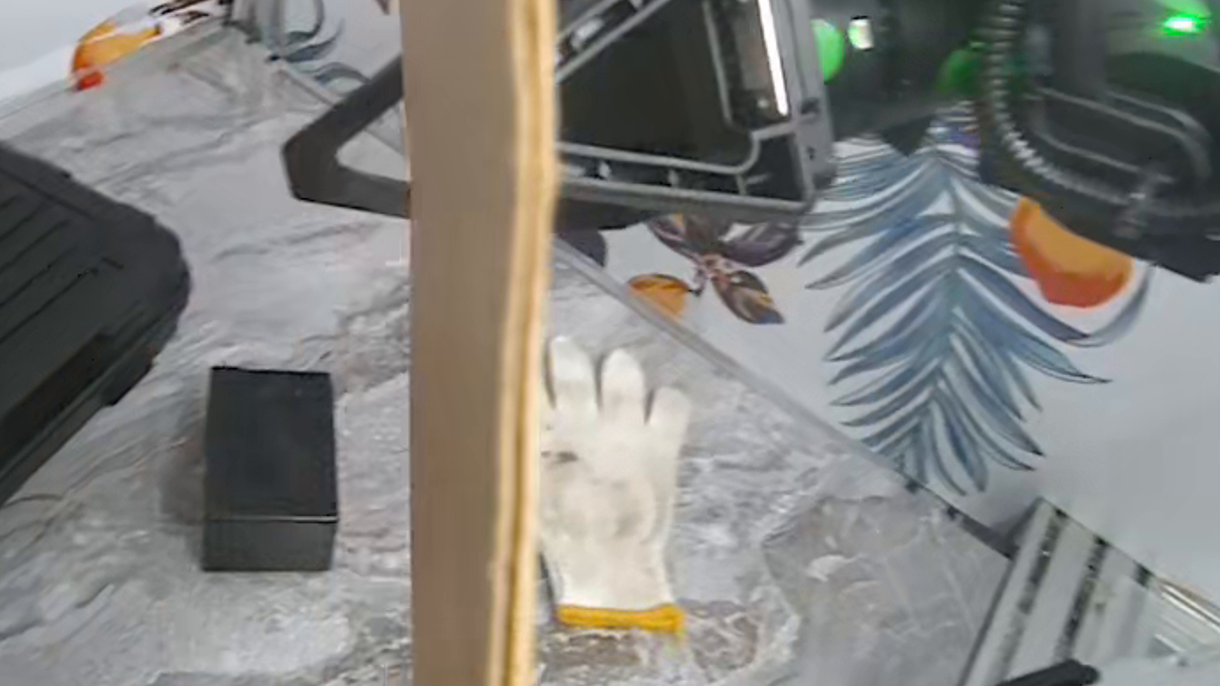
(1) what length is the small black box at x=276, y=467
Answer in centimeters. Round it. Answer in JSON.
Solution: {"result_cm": 11}
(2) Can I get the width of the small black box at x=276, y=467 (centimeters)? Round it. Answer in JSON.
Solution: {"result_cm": 7}
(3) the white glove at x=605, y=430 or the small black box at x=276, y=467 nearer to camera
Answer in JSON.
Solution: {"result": "small black box"}
